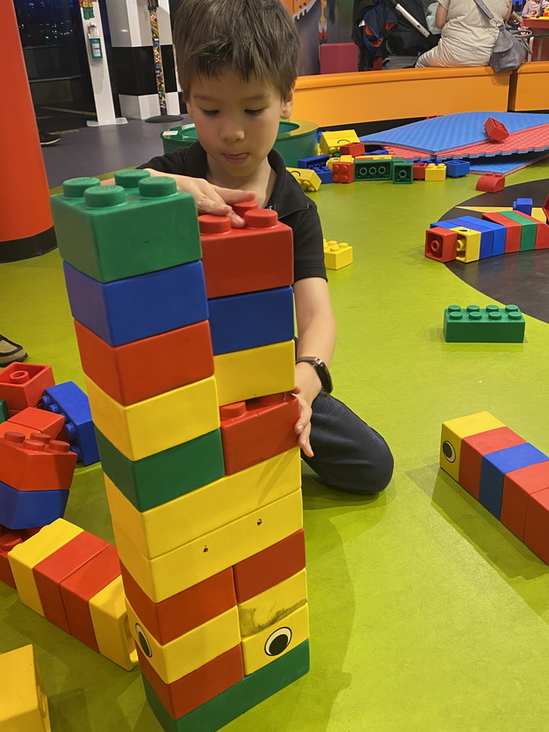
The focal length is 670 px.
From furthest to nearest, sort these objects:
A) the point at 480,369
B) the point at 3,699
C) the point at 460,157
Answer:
the point at 460,157, the point at 480,369, the point at 3,699

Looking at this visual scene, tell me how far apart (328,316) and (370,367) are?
0.75m

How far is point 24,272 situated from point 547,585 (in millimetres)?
2359

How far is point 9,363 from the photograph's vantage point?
6.62ft

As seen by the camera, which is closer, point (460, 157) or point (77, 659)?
point (77, 659)

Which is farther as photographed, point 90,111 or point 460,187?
point 90,111

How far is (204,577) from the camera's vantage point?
2.64 feet

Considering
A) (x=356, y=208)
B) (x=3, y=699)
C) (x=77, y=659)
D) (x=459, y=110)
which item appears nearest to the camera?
(x=3, y=699)

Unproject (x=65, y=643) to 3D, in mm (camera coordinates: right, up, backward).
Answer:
(-329, -437, -1066)

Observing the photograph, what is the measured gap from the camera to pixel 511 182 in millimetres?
3810

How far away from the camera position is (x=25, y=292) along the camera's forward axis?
2591 mm

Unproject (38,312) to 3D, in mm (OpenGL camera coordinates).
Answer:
(-839, 192, -2413)

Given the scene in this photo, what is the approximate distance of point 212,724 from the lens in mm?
891

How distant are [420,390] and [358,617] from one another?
78cm

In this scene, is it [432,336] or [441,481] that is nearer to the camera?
[441,481]

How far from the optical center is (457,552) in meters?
1.20

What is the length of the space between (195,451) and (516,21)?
19.8ft

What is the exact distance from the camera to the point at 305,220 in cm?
117

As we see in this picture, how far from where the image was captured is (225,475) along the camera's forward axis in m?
0.78

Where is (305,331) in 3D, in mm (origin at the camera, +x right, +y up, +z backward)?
(52, 57, -1112)

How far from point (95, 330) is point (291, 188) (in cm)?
59

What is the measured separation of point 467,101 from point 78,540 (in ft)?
17.3

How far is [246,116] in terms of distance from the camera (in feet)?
3.22
